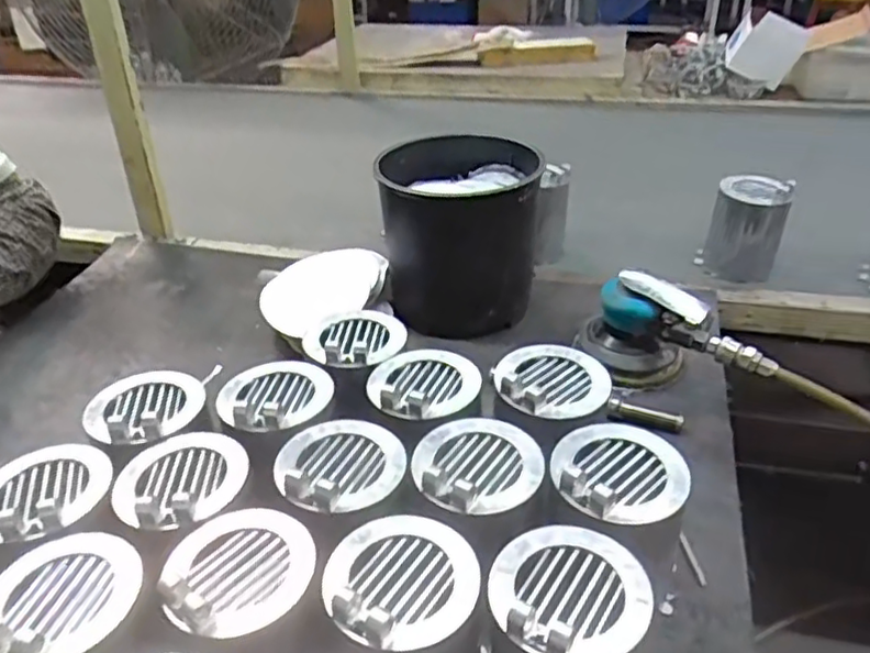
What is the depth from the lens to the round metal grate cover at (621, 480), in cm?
46.9
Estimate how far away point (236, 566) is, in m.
0.413
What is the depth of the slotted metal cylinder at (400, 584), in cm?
40.9
